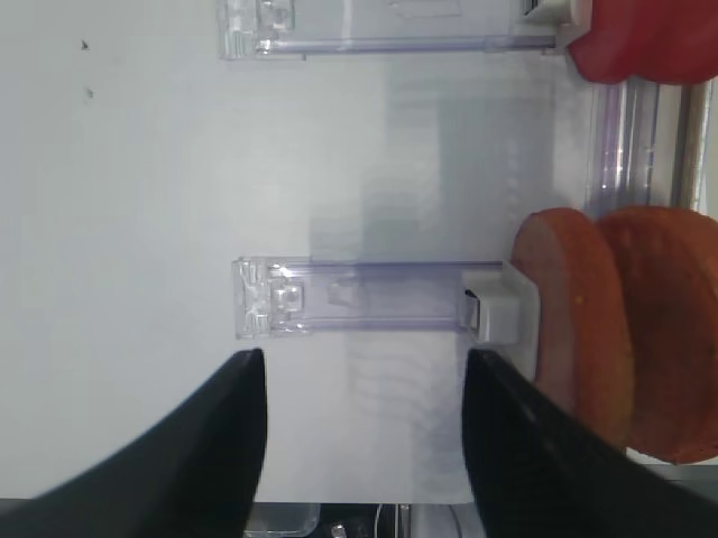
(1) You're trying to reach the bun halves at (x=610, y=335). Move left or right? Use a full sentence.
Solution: In the photo, the bun halves at (x=610, y=335) is found to the right of the gripper.
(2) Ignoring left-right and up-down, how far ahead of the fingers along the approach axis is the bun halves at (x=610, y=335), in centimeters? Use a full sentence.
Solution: The approach-axis offset between the TCP and the bun halves at (x=610, y=335) is 4 cm.
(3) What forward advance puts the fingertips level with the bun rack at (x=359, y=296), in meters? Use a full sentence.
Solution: Looking down the gripper's axis, the fingertips are behind the bun rack at (x=359, y=296) by 0.13 m.
